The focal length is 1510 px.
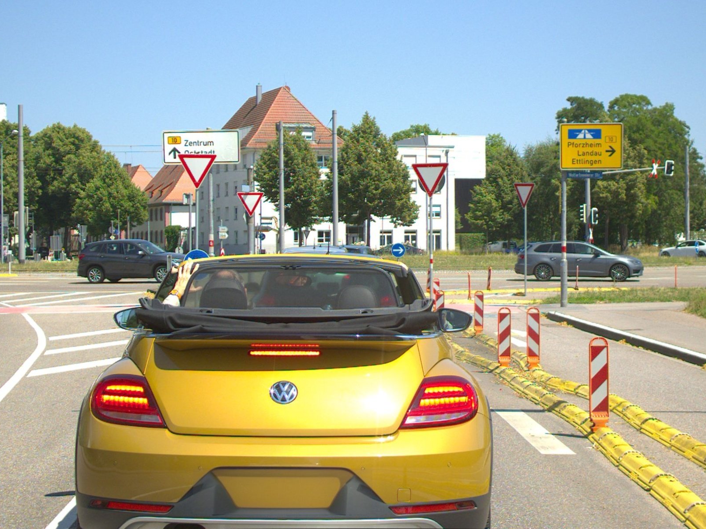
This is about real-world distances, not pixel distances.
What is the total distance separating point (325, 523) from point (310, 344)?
0.77 metres

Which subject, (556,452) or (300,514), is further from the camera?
(556,452)

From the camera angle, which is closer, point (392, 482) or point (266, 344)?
point (392, 482)

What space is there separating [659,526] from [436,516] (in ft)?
8.78

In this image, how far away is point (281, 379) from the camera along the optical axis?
605 centimetres

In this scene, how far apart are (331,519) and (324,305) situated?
1618 mm

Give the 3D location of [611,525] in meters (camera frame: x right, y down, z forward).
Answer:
(1.39, 1.40, 8.17)

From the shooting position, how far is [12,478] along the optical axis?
9.79 metres

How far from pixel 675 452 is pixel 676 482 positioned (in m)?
2.03

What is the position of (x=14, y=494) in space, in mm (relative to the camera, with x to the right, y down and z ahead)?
(-2060, 1392, 9187)

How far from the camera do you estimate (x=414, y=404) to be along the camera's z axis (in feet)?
19.7

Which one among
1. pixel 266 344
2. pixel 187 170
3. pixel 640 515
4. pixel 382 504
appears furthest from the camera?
pixel 187 170

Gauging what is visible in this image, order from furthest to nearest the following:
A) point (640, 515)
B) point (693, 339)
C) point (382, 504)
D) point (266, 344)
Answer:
point (693, 339)
point (640, 515)
point (266, 344)
point (382, 504)

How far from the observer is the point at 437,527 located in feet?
19.3

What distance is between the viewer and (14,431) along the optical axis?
1235 cm

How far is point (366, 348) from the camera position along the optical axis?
20.1ft

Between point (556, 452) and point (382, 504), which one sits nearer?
point (382, 504)

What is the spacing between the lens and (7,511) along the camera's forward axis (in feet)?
28.0

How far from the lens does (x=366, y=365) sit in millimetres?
6147

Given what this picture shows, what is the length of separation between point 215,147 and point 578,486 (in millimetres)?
27186

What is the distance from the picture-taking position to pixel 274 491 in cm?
576

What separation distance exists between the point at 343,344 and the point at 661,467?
421cm

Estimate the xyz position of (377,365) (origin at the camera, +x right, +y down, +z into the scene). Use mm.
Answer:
(102, 411, 6172)
